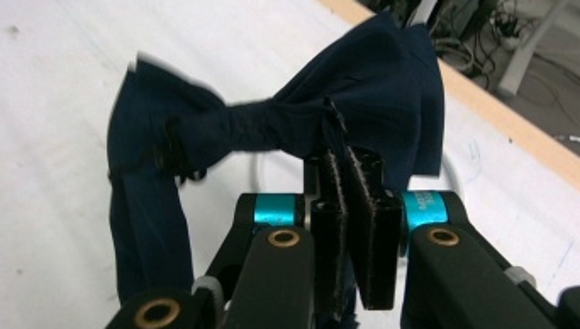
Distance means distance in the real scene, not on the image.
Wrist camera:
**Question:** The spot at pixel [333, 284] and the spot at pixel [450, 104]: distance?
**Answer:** around 0.257 m

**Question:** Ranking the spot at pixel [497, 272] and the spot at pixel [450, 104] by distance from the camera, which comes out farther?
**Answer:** the spot at pixel [450, 104]

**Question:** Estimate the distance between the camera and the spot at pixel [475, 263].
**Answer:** around 0.061 m

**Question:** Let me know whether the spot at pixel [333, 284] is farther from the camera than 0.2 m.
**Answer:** no

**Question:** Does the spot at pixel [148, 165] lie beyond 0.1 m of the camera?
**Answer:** yes

